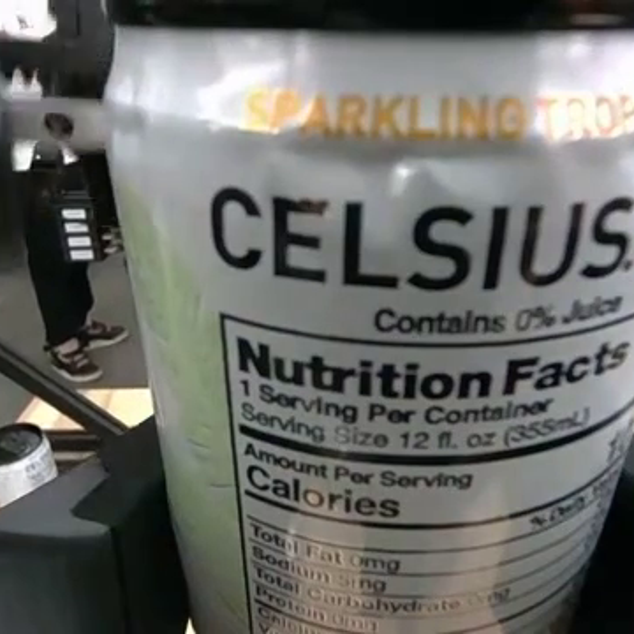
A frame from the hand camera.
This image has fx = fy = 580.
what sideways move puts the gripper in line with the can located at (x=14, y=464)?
Close to 25.6 cm left.
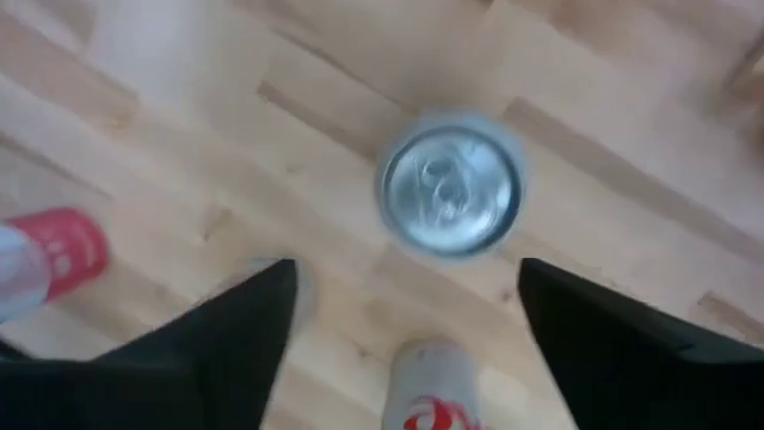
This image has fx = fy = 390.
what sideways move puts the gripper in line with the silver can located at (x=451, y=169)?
Close to 1.7 cm right.
